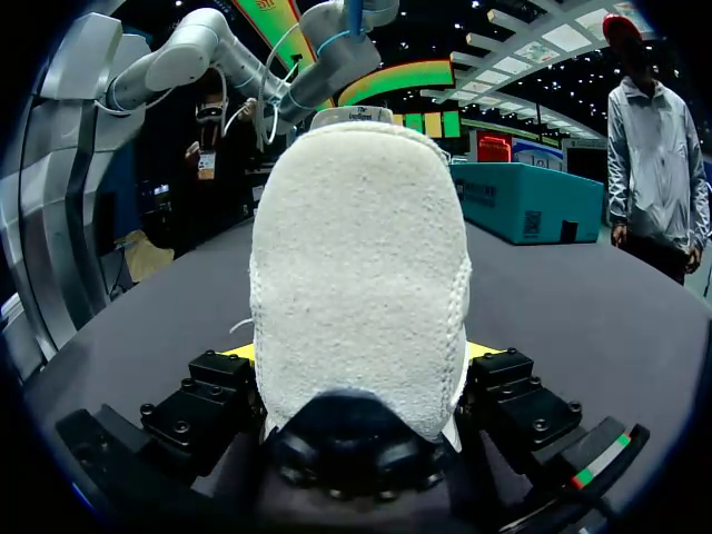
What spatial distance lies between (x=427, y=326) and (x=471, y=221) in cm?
53.0

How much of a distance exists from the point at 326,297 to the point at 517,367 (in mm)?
68

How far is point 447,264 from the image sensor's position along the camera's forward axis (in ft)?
0.177

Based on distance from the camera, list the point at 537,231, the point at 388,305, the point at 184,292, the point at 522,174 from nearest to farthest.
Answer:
1. the point at 388,305
2. the point at 184,292
3. the point at 522,174
4. the point at 537,231

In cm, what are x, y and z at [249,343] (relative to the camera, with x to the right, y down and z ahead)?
(-8.4, 6.6, 15.5)

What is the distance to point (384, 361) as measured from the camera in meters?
0.050

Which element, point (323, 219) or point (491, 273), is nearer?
point (323, 219)

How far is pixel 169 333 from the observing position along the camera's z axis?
153 millimetres

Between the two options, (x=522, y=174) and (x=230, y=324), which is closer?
(x=230, y=324)

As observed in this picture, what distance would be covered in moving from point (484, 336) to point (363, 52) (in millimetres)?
516

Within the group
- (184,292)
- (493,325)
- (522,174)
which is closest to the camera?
(493,325)

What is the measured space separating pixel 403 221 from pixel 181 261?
432 mm

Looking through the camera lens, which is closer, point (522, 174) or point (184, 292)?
point (184, 292)

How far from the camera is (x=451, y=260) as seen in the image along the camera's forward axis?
0.054m

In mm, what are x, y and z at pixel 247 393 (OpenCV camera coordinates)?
(-41, 50, 68)

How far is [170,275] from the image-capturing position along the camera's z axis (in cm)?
27.7

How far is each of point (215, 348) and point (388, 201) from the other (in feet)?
0.562

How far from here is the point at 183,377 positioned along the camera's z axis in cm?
11.1

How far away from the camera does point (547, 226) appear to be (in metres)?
0.331

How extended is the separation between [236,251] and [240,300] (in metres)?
0.188

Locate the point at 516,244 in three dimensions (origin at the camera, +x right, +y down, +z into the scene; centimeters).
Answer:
(26.9, -2.0, 34.5)

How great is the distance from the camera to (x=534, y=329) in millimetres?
147

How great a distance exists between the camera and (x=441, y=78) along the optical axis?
531.5cm
